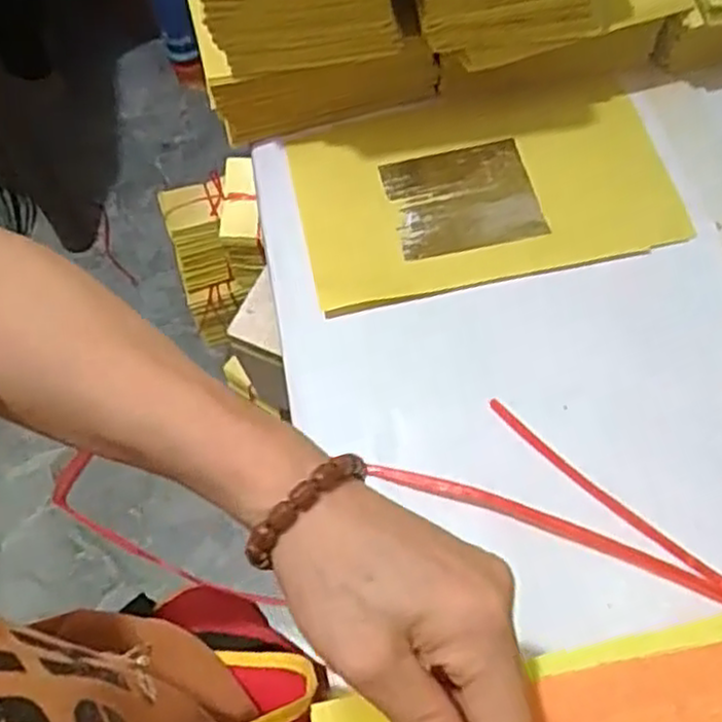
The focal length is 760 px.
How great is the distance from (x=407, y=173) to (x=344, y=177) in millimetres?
47

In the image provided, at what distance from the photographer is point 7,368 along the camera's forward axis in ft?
0.93

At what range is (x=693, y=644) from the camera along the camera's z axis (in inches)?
11.21

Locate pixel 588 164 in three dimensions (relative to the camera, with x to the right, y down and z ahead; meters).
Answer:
(0.164, -0.142, 0.545)

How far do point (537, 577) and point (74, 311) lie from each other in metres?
0.28

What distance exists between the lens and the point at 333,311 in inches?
19.65

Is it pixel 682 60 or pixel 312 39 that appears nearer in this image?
pixel 312 39

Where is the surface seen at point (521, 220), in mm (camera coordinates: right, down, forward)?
(112, -98, 526)

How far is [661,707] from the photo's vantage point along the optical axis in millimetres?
277

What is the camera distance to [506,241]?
0.52 metres

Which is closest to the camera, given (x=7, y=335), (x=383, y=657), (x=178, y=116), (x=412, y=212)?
(x=383, y=657)

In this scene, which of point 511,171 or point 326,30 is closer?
point 326,30

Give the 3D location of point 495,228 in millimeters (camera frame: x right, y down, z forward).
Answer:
(93, -92, 527)

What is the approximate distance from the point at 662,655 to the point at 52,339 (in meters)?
0.26

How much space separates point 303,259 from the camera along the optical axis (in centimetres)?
49.7

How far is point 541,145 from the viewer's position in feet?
1.82

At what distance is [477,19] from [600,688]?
412 millimetres

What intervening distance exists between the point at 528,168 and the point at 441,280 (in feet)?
0.38

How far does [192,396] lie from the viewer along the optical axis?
0.894 ft

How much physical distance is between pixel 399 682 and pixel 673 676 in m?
0.12

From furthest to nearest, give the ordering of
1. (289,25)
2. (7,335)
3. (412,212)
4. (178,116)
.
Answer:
(178,116) > (412,212) > (289,25) > (7,335)

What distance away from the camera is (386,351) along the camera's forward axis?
49.7 cm

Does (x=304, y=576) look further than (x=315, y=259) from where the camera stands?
No
